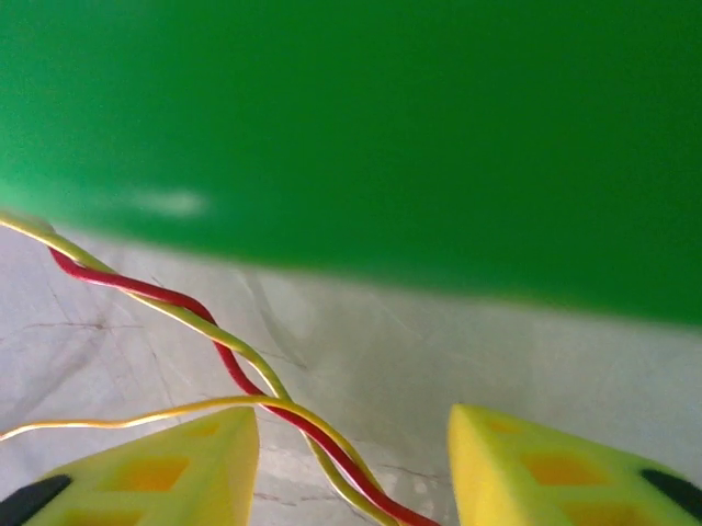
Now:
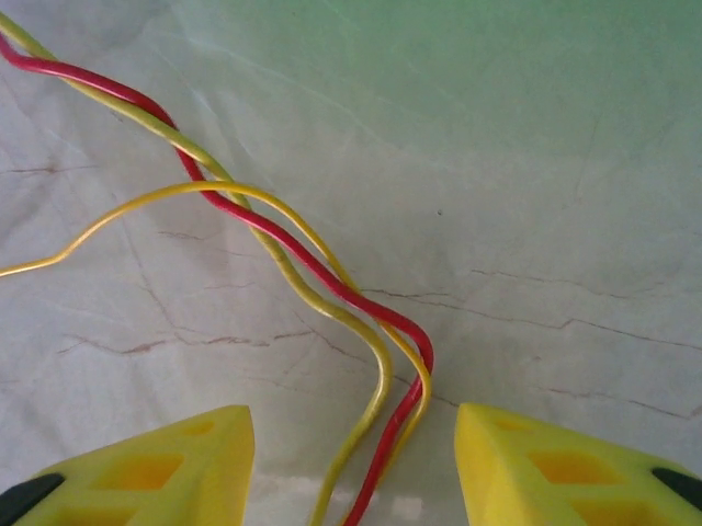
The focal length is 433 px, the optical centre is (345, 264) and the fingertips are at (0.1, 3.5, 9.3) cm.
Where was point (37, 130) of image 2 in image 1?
[87, 289]
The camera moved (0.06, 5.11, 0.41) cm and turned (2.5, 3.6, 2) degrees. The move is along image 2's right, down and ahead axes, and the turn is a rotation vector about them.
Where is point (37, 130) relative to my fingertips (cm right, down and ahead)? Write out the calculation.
In image 1: (87, 289)
Lens distortion: small
Corrected for the turn = (87, 289) rotated by (-2.5, -3.6, -2) degrees = (49, 319)
Parallax in y = 319 - 130 = 189 px
Pixels from centre = 319 - 264 = 55 px
Depth = (focal length * move down - pixels from centre * move ahead) / parallax = (433 * 5.11 - 55 * 0.41) / 189 = (2212.63 - 22.55) / 189 = 2190.08 / 189 = 11.6 cm
Right of the camera = (x - centre x) * depth / focal length = (37 - 345) * 11.6 / 433 = -8.3 cm
Down from the camera = (y - centre y) * depth / focal length = (130 - 264) * 11.6 / 433 = -3.6 cm
Offset = (right, down, depth) - fingertips = (-8.3, -3.6, 11.6) - (0.1, 3.5, 9.3) = (-8.4, -7.1, 2.3) cm
Between the fingers? no
